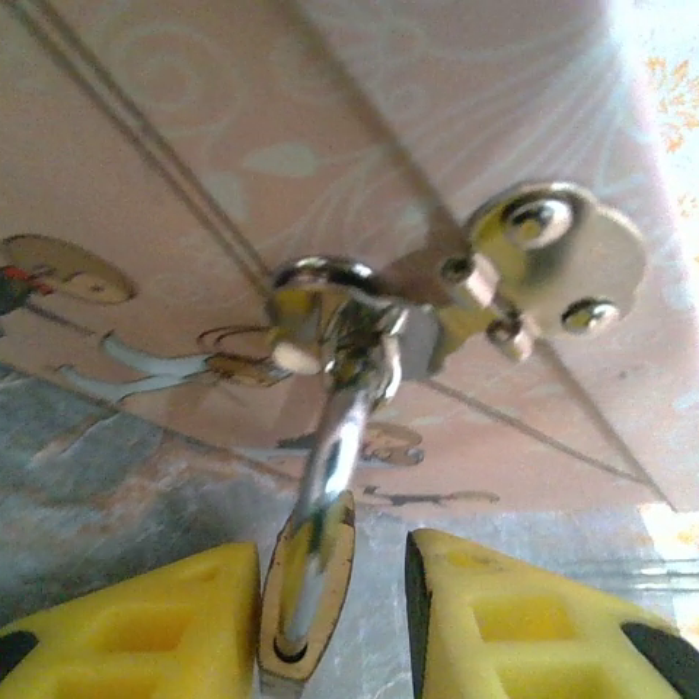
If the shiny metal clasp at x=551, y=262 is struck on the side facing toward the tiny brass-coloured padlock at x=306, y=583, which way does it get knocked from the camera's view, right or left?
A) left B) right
B

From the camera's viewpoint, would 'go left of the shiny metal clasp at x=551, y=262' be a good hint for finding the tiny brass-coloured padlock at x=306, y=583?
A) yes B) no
A

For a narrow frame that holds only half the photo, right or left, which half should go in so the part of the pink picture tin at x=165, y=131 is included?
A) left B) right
A

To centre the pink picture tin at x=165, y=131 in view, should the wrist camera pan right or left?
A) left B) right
A

